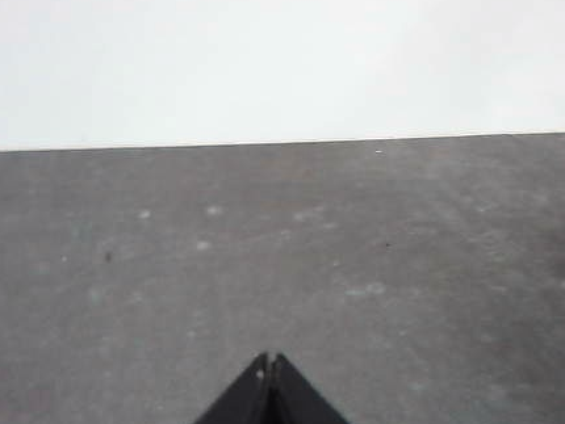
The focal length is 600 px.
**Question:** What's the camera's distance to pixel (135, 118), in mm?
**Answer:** I'd say 707 mm.

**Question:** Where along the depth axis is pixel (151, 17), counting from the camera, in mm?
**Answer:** Depth: 667 mm.

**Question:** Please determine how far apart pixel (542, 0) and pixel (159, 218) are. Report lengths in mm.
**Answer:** roughly 535 mm

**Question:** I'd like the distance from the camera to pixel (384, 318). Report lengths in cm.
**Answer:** Its depth is about 41 cm.

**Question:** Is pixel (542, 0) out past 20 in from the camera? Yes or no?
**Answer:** Yes

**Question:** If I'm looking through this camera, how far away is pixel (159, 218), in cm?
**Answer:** The camera is 54 cm from pixel (159, 218).

